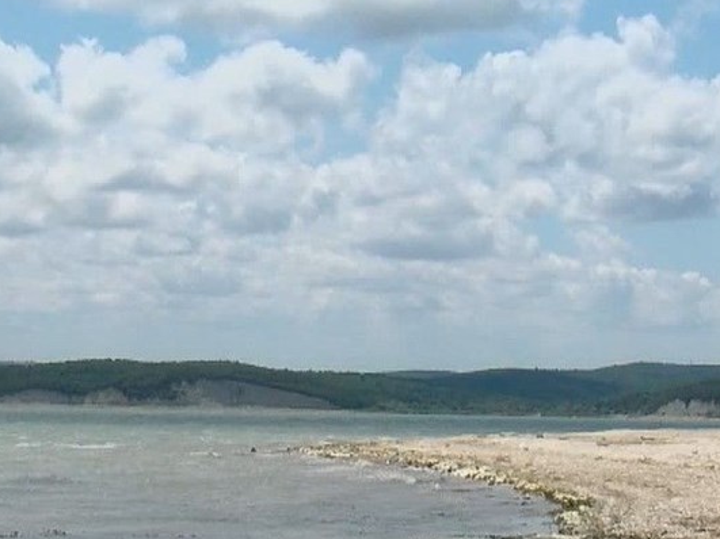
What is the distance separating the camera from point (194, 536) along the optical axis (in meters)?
37.6

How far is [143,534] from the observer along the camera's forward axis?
1509 inches

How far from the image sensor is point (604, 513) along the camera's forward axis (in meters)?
42.3

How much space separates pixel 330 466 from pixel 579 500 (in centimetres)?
3289

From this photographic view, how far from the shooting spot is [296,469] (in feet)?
246

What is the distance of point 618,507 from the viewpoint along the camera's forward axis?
4445 cm

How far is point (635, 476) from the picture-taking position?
5892 centimetres

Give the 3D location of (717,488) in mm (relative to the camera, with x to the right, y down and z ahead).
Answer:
(12426, 7670, 50429)

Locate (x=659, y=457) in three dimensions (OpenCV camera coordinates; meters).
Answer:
(15.13, 9.57, 73.14)

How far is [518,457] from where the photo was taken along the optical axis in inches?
3076

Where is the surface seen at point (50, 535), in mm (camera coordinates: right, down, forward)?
(-8395, 7252, 37620)

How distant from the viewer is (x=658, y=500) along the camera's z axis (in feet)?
151

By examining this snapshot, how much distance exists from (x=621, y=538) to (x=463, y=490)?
22.1 m

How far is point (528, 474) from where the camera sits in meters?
62.8
